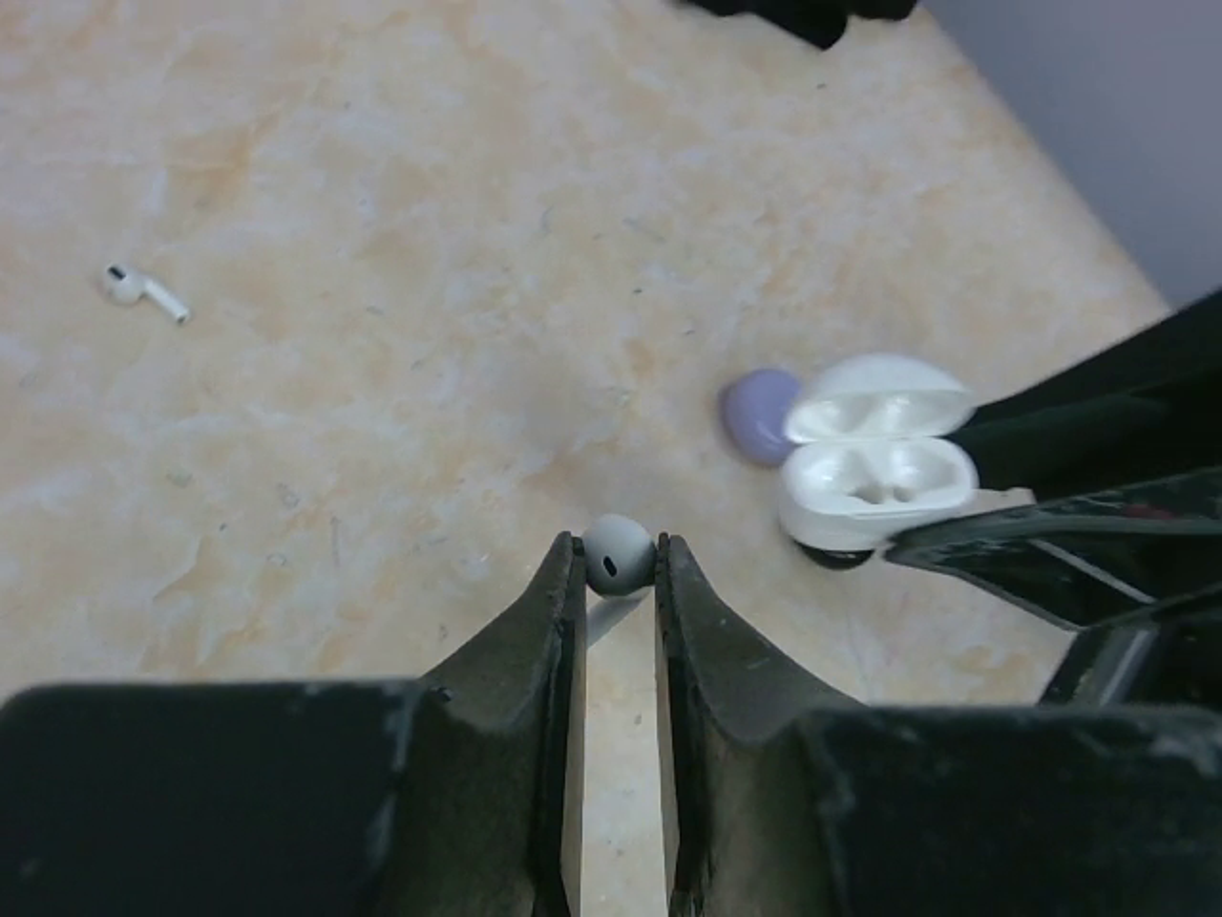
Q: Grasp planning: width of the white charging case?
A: 43mm.
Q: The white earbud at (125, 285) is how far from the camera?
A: 285mm.
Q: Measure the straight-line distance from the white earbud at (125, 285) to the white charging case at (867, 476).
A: 281mm.
